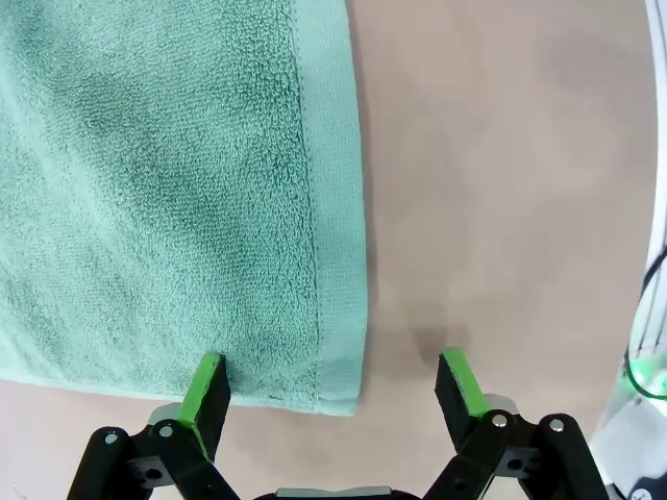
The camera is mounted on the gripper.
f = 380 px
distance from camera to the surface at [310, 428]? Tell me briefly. The camera sees the surface at [310, 428] at a depth of 163 mm.
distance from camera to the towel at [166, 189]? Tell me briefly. The camera sees the towel at [166, 189] at a depth of 126 mm.
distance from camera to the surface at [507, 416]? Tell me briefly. The camera sees the surface at [507, 416] at a depth of 98 mm.
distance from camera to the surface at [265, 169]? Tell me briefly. The camera sees the surface at [265, 169] at a depth of 125 mm.
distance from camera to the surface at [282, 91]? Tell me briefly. The camera sees the surface at [282, 91] at a depth of 116 mm.
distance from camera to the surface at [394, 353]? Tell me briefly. The camera sees the surface at [394, 353] at a depth of 147 mm.
